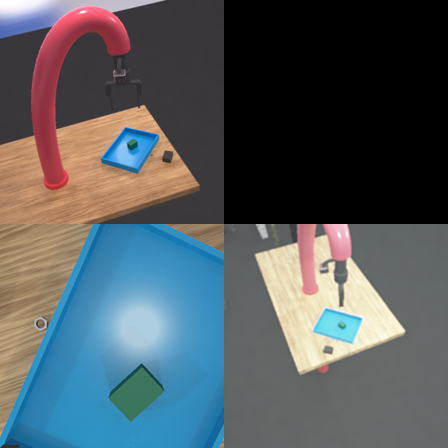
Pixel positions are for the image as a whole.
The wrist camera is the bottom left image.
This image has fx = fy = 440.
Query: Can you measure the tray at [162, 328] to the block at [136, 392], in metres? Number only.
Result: 0.057
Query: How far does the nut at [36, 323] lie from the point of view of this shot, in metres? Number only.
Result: 0.345
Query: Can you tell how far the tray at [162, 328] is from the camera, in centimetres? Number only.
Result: 34.0
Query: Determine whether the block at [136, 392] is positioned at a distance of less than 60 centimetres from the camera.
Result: yep
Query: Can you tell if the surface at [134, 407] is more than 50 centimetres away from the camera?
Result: nope
